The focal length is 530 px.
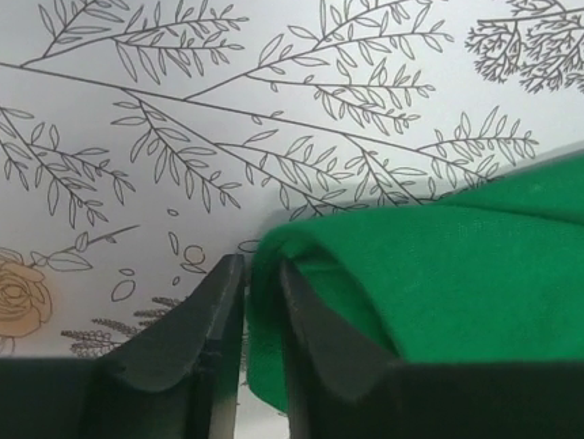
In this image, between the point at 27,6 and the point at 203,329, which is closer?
the point at 203,329

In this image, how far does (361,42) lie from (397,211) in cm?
4.4

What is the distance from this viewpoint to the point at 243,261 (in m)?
0.142

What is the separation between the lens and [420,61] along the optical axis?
0.134 metres

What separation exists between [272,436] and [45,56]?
0.134 meters

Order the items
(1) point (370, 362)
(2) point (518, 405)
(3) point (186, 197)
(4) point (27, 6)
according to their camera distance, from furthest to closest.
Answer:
(3) point (186, 197) > (4) point (27, 6) > (1) point (370, 362) > (2) point (518, 405)

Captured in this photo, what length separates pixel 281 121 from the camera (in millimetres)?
137

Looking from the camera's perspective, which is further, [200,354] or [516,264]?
[516,264]

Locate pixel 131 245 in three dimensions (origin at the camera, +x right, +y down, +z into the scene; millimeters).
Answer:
(-45, 7, 146)

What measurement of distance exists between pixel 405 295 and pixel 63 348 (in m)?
0.101

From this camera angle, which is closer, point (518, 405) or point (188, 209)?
point (518, 405)

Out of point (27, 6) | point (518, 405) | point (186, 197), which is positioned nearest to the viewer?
point (518, 405)

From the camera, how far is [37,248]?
143mm

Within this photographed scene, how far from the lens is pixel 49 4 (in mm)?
120

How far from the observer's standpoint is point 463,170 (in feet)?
0.483

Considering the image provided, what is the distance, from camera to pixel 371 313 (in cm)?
15.0

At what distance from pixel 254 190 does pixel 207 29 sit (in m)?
0.043

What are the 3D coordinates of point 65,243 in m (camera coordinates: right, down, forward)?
(-0.062, 0.007, 0.143)

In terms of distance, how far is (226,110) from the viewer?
0.134 metres

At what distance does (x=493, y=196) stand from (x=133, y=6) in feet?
0.342

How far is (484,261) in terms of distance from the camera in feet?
0.480

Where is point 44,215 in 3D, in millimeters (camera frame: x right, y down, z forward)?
(-67, -1, 140)

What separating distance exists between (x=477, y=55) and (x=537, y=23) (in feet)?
0.053
